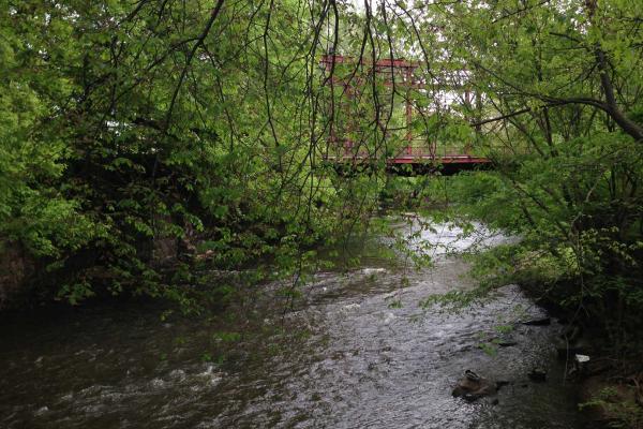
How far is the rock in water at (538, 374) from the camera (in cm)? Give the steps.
Opposite edges: (527, 375), (546, 375)
True span ≈ 29.4 cm
Apparent span = 546 − 527 = 19 px
Focal length ≈ 530 px
Depth = focal length × true span ÷ apparent span = 530 × 29.4 ÷ 19 = 820.1 cm
